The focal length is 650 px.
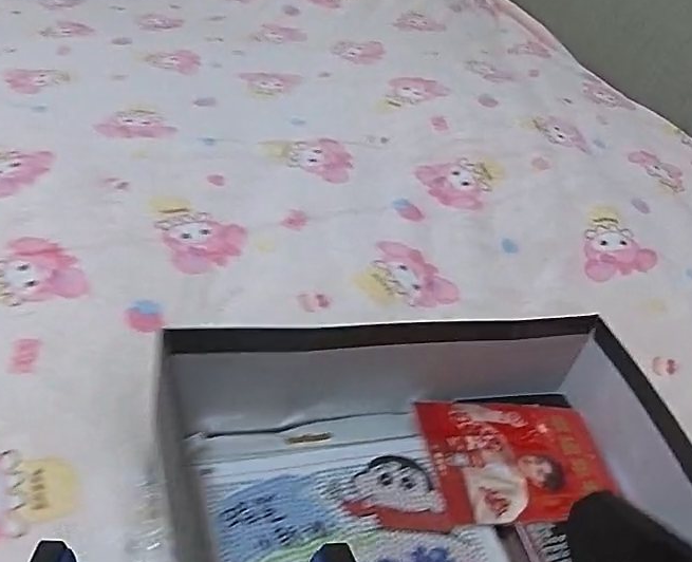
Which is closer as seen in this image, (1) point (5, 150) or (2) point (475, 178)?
(1) point (5, 150)

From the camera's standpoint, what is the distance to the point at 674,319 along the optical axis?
54.4 centimetres

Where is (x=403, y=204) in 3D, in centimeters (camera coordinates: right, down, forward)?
(5.8, -7.7, 64.8)

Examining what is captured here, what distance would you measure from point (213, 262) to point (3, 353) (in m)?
0.190

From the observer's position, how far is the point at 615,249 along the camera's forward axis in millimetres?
611

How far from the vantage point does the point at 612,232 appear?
628 mm

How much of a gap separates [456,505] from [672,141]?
70.4 centimetres

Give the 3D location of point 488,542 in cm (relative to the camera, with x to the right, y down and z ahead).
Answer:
(8.4, 13.7, 33.2)

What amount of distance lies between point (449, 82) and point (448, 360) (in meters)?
0.553

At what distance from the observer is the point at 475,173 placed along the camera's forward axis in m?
0.693

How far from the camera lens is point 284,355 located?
339mm

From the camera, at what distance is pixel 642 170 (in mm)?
744

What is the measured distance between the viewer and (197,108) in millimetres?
735

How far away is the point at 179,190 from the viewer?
1.912 ft

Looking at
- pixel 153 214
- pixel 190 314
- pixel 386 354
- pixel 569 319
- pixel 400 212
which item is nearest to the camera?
pixel 386 354

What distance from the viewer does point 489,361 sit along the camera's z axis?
403 millimetres

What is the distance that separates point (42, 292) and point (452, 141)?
1.598ft

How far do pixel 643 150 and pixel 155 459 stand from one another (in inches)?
28.71

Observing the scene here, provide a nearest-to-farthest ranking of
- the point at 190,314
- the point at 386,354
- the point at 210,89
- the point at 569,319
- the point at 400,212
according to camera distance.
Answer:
1. the point at 386,354
2. the point at 569,319
3. the point at 190,314
4. the point at 400,212
5. the point at 210,89

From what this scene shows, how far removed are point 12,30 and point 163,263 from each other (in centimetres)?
61.7

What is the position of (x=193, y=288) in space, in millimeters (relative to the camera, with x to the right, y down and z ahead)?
(-115, 5, 485)

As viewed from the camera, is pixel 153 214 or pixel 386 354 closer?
pixel 386 354

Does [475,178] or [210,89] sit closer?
[475,178]
